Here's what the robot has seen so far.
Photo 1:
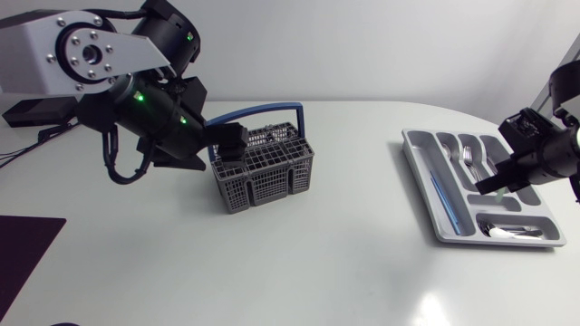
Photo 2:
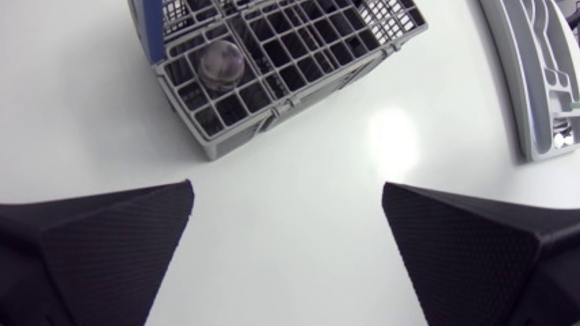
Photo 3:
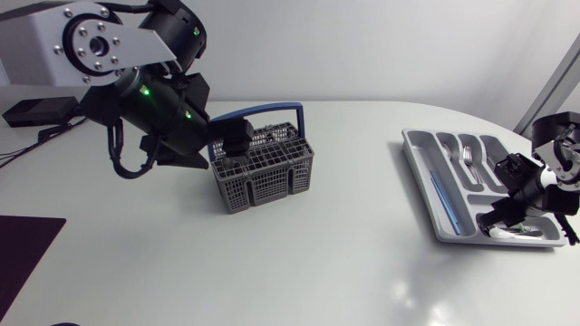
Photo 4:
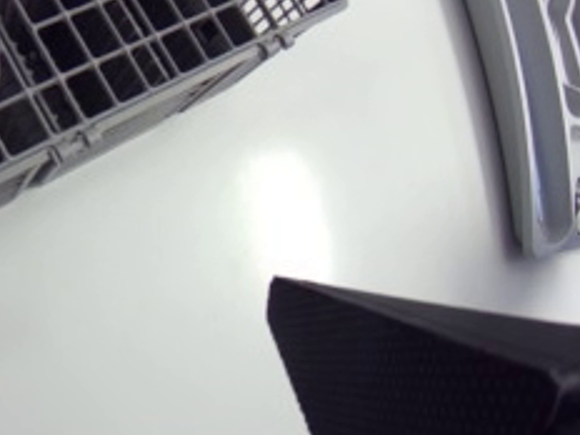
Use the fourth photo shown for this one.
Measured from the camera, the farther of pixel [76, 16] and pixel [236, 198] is pixel [236, 198].
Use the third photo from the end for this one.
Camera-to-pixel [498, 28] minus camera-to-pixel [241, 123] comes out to 21.5 centimeters.
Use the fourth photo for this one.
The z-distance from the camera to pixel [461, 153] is 48.1 centimeters.
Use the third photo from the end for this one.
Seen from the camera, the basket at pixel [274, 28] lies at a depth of 21.2 centimeters.
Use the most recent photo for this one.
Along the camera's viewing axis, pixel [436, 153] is 46.2 centimeters out.
